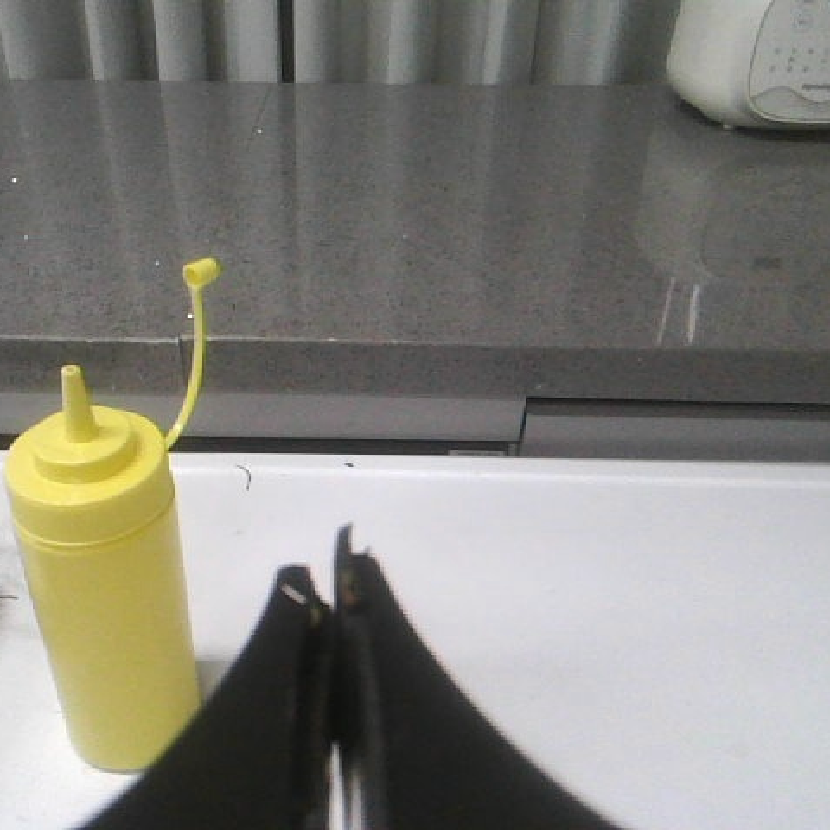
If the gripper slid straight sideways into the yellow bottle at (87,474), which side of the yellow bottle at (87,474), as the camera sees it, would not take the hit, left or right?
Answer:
left
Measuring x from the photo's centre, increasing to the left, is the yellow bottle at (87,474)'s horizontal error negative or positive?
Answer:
positive
